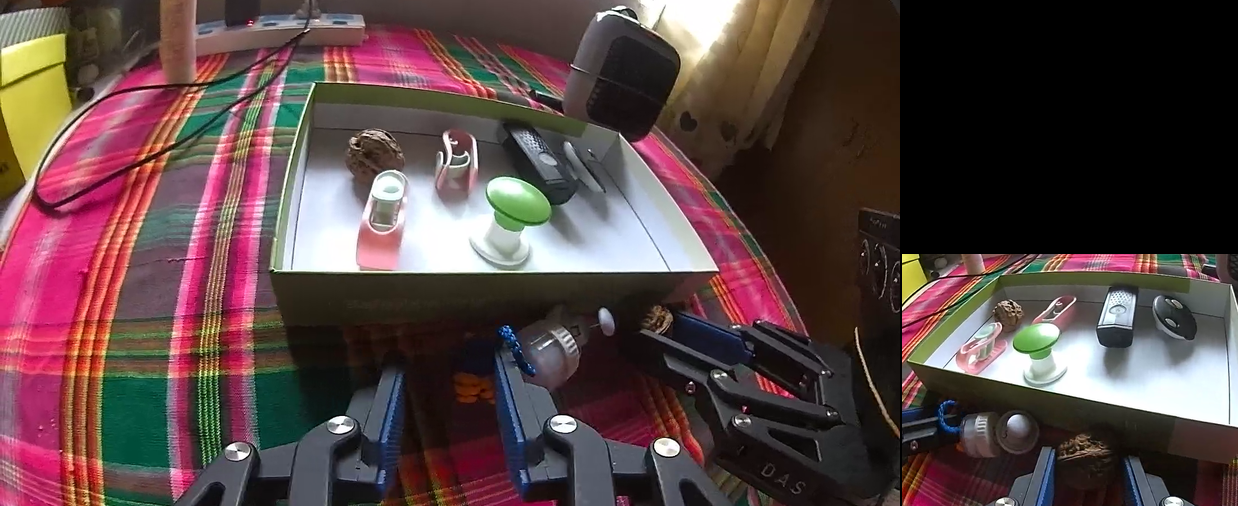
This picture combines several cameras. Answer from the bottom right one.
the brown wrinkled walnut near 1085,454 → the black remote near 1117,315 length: 11.5 cm.
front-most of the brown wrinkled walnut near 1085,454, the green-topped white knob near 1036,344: The brown wrinkled walnut.
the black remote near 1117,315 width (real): 2.6 cm.
